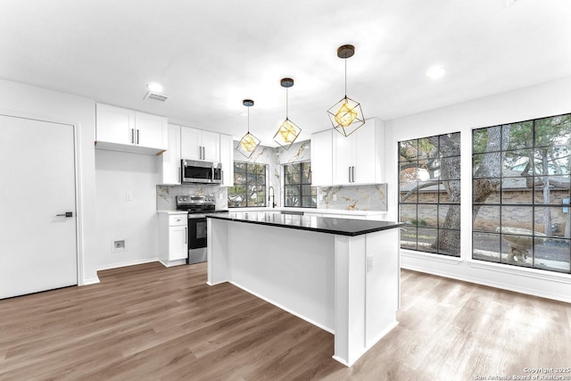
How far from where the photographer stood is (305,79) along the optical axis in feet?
9.31

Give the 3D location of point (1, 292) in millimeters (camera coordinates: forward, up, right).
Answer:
(2881, -1147, -3205)

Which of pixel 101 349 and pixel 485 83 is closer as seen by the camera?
pixel 101 349

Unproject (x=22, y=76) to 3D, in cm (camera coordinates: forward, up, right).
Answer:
(279, 125, -286)

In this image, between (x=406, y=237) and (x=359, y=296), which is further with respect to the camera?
(x=406, y=237)

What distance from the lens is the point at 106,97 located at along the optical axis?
3.38 metres

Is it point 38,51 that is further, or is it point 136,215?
point 136,215

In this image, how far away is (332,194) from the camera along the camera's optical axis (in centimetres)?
540

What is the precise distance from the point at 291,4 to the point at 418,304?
3008mm

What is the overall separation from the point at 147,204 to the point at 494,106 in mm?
5484

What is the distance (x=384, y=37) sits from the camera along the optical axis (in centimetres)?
209

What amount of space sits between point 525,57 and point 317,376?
332cm

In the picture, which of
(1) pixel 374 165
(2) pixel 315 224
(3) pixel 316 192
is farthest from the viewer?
(3) pixel 316 192

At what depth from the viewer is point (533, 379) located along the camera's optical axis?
1623 mm

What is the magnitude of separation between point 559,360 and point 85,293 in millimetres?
4525

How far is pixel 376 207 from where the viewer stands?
4.61 m

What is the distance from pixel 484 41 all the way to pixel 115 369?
3780 mm

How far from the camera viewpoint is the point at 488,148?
3.50 metres

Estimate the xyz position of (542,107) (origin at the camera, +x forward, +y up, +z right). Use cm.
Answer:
(300, 97, 302)

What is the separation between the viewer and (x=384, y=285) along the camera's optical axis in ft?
6.98

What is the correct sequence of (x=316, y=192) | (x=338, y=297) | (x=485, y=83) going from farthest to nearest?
(x=316, y=192)
(x=485, y=83)
(x=338, y=297)

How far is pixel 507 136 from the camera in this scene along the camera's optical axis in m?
3.36

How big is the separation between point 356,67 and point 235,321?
272 centimetres
